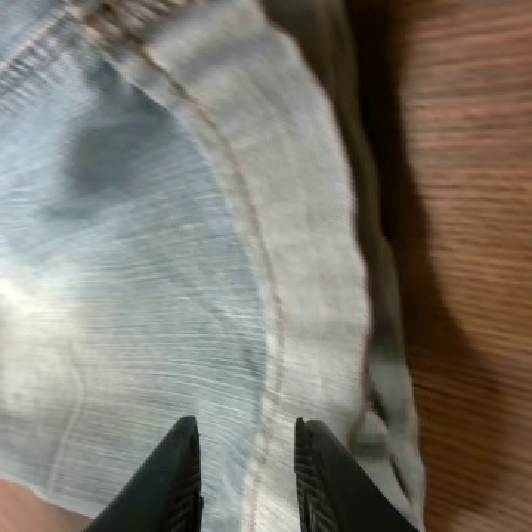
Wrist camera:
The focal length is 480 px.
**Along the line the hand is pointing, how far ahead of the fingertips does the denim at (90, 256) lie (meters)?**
0.096m.

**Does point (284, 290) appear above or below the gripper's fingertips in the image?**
Above.

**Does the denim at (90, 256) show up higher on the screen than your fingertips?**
Yes.

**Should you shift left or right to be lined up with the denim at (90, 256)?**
Left.

